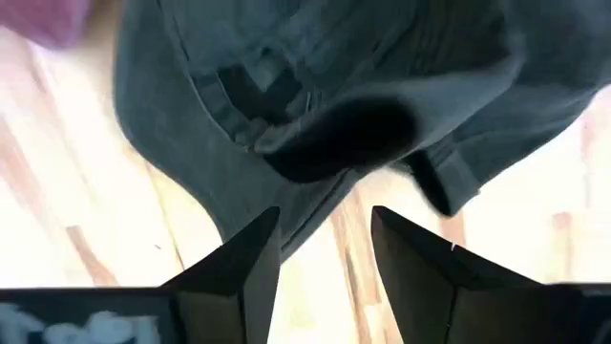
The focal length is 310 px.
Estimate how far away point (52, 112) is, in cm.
21.5
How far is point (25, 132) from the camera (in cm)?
22.1
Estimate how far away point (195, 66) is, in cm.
20.0
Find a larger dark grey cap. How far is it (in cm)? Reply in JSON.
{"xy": [315, 87], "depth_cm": 20.3}
